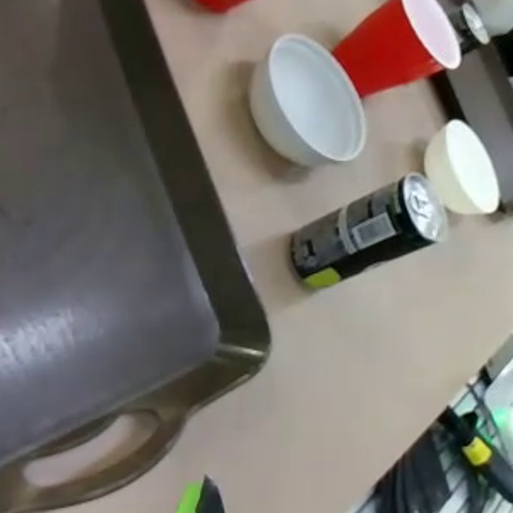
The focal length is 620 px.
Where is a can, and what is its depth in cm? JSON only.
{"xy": [400, 218], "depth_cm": 41.2}
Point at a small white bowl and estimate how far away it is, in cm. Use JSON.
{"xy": [460, 171], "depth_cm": 69.2}
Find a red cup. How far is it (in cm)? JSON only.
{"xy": [404, 43], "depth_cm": 55.1}
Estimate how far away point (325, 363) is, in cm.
49.0
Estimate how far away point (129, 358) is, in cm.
34.8
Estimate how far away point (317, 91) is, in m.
0.54
